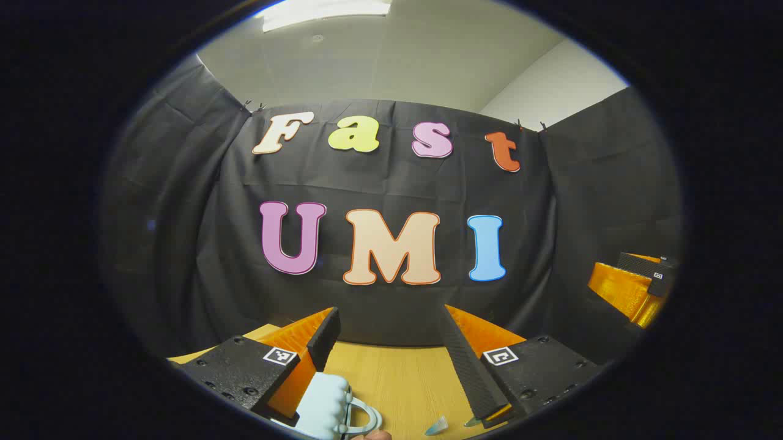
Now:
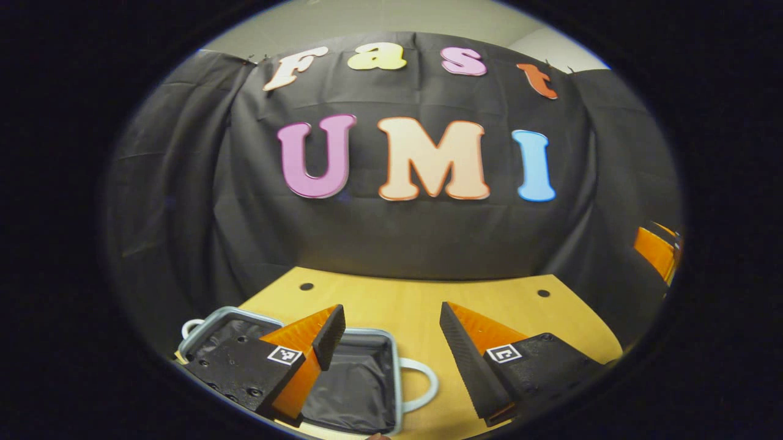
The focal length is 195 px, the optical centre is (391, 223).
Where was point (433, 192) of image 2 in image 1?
[389, 279]
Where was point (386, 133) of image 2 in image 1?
[352, 224]
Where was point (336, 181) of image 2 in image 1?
[306, 263]
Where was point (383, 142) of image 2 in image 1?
[349, 232]
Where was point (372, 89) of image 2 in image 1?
[346, 174]
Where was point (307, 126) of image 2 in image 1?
[285, 207]
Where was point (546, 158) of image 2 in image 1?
[499, 239]
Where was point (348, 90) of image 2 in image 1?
[325, 173]
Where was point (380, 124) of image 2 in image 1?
[348, 216]
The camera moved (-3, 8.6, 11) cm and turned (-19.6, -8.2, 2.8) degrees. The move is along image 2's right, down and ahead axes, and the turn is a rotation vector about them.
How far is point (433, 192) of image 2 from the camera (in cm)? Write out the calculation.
Match in image 1: (389, 279)
Lens distortion: too large to triangulate
Depth by eye ≈ 57.0 cm
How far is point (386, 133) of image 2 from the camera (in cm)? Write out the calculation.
Match in image 1: (352, 224)
Lens distortion: too large to triangulate
Depth by eye ≈ 53.1 cm
